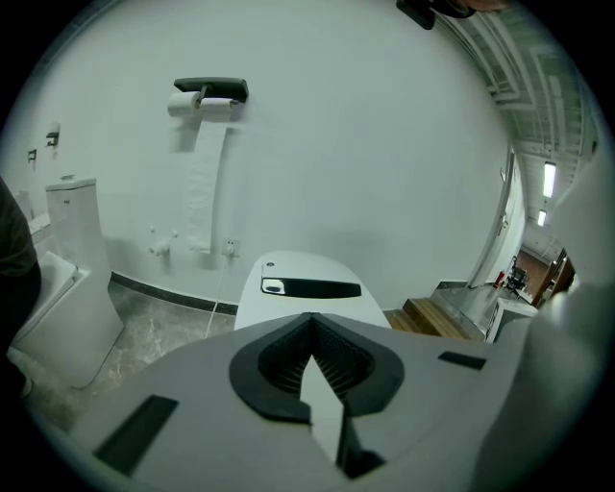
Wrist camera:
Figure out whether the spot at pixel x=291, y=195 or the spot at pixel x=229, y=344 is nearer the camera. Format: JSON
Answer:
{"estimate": "spot at pixel x=229, y=344"}
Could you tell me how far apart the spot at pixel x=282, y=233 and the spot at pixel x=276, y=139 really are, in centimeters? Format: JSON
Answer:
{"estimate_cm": 36.7}
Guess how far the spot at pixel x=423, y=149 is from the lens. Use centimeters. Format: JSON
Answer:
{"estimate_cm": 54.9}
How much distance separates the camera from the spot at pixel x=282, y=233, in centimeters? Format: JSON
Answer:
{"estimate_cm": 60.0}
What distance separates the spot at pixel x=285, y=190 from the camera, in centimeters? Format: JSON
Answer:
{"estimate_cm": 53.7}
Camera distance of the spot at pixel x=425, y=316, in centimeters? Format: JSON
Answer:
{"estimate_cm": 82.7}
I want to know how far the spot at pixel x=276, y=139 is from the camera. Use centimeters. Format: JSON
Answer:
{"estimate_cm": 45.8}
